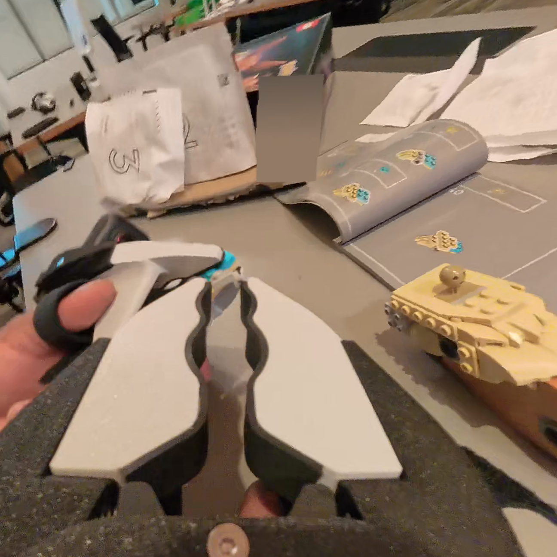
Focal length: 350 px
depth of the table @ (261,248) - 0.318 m.
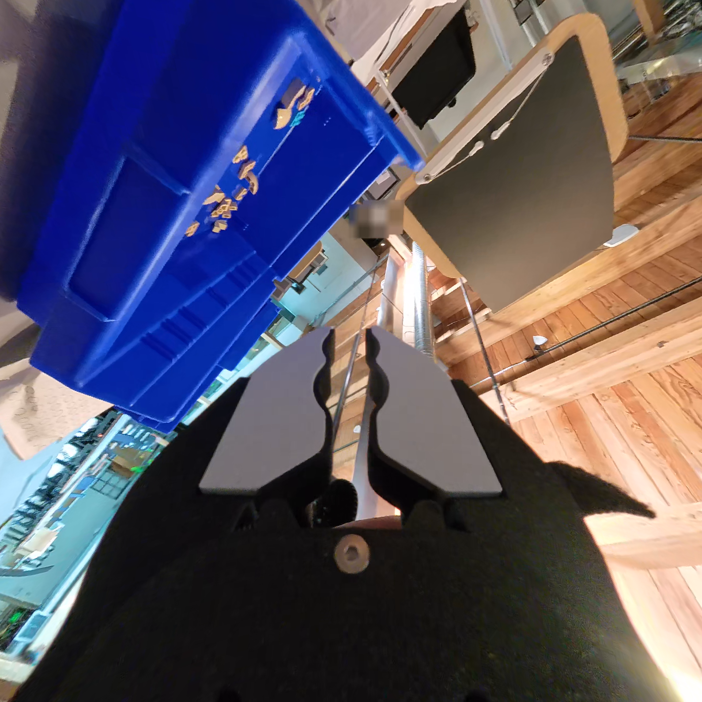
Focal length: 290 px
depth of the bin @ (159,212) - 0.111 m.
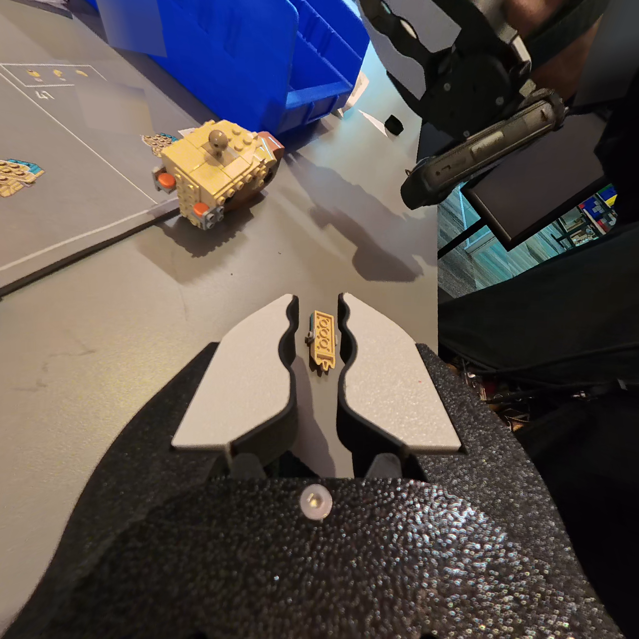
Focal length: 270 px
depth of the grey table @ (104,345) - 0.124 m.
